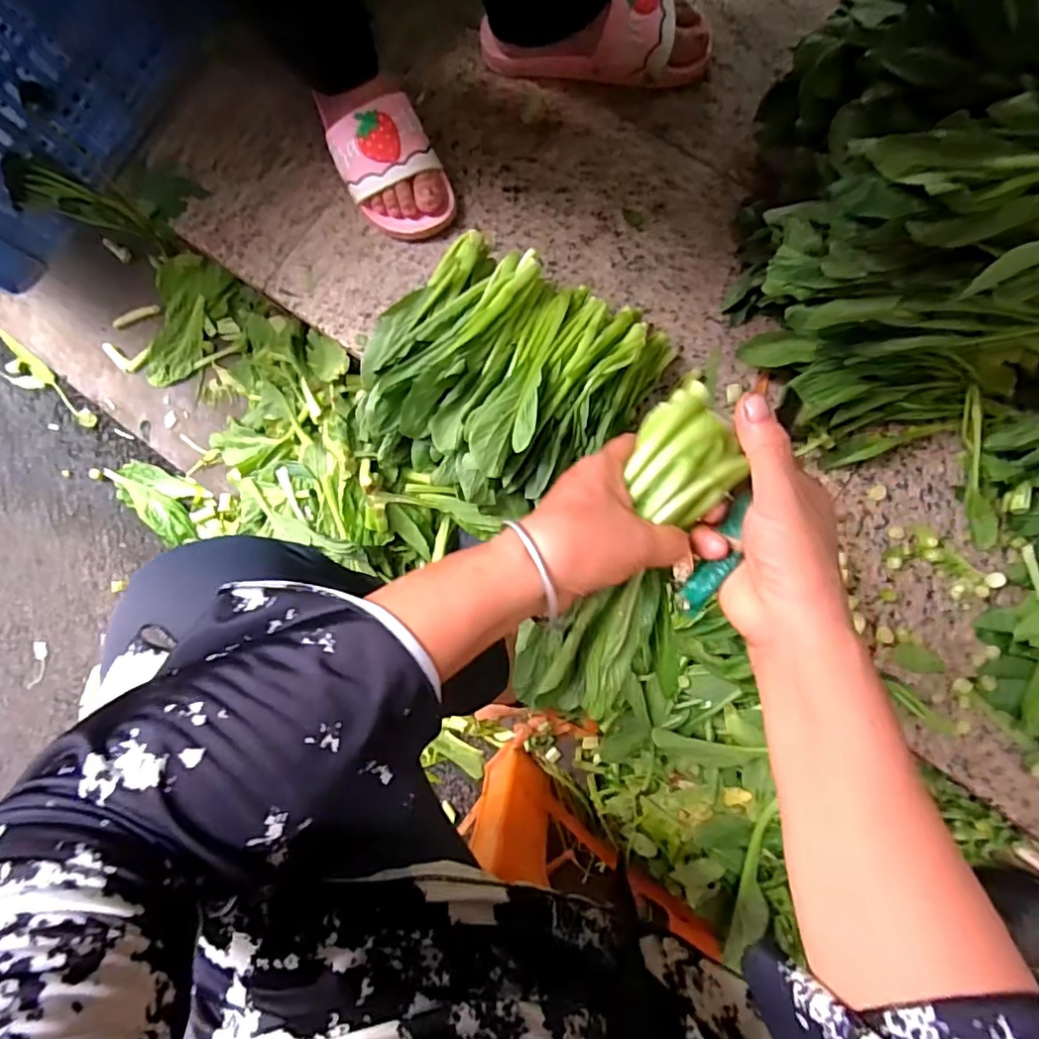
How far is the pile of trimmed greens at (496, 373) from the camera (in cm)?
53.4
